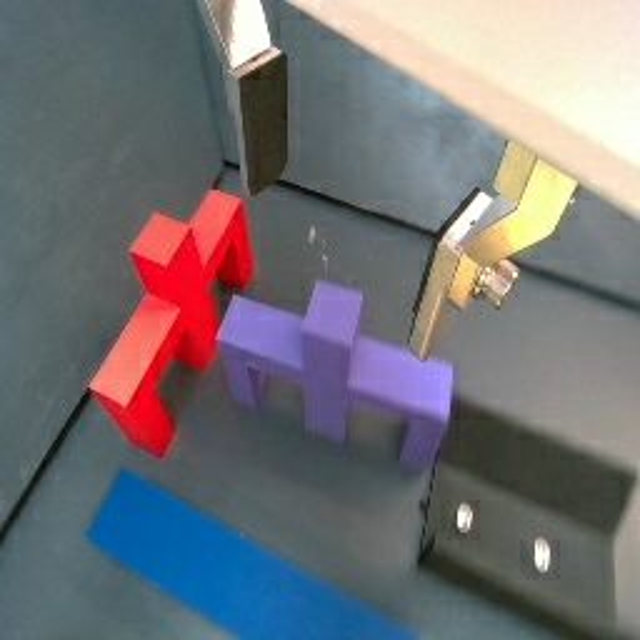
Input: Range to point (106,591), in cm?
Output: 25.6
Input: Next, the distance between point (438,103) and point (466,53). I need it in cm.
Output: 34.5
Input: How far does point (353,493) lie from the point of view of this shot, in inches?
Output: 11.1
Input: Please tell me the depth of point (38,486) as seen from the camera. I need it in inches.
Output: 11.3
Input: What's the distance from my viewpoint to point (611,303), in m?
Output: 0.353
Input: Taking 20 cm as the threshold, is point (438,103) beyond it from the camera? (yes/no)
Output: Yes
